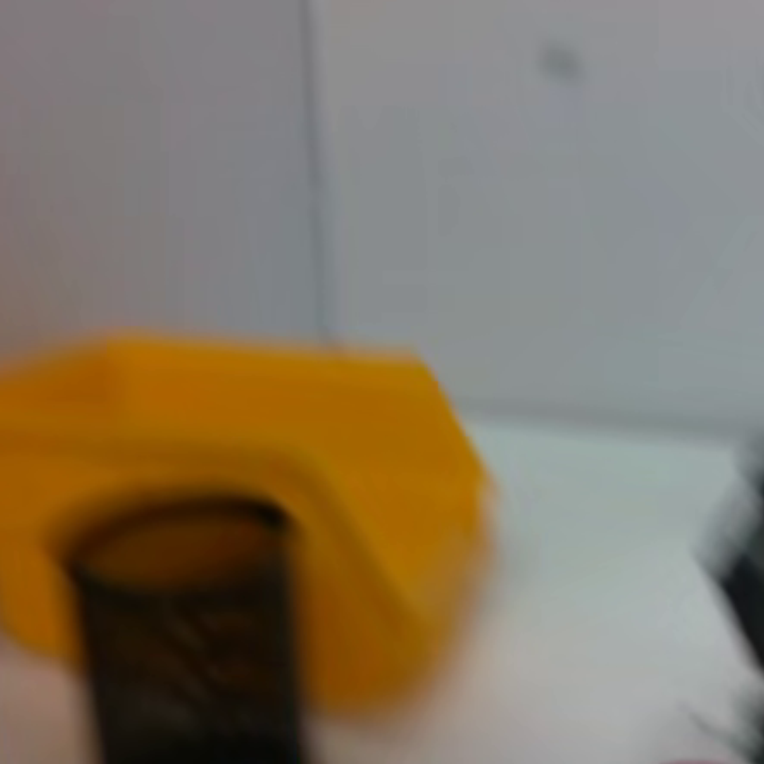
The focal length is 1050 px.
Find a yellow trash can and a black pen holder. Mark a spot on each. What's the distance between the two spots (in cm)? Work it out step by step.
Yellow trash can: pixel (233, 444), depth ≈ 41.3 cm
Black pen holder: pixel (188, 670), depth ≈ 33.6 cm
Difference across the image ≈ 7.0 cm
Depth difference = 41.3 − 33.6 = 7.7 cm
Straight-line distance = √(difference across the image² + depth difference²) = √(7.0² + 7.7²) = 10.4 cm
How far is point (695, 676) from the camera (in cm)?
46.6
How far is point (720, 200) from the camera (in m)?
0.76
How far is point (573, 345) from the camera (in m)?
0.82
